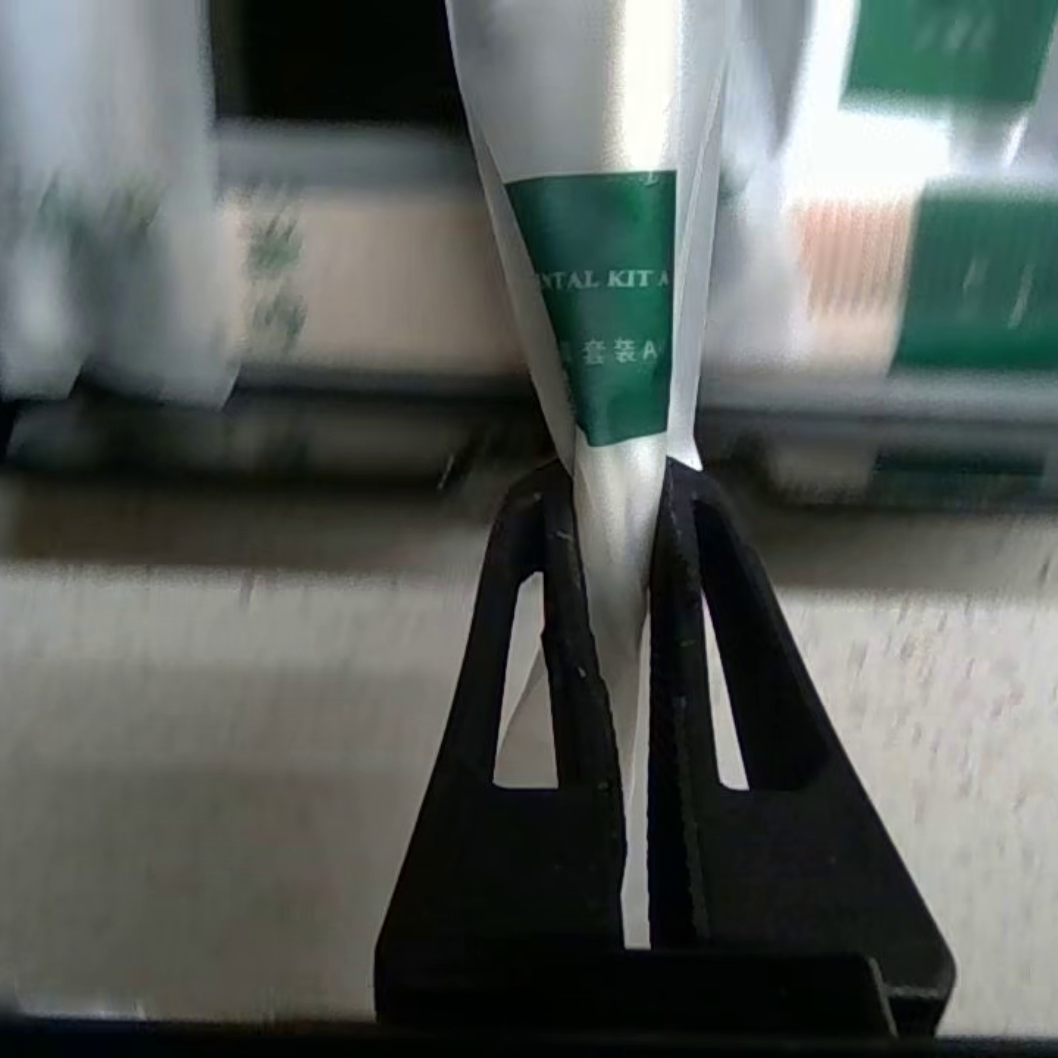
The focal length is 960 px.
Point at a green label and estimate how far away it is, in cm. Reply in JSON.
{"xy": [594, 218], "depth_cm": 10.6}
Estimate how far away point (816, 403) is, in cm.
15.8
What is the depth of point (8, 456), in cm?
13.0
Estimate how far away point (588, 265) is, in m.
0.11
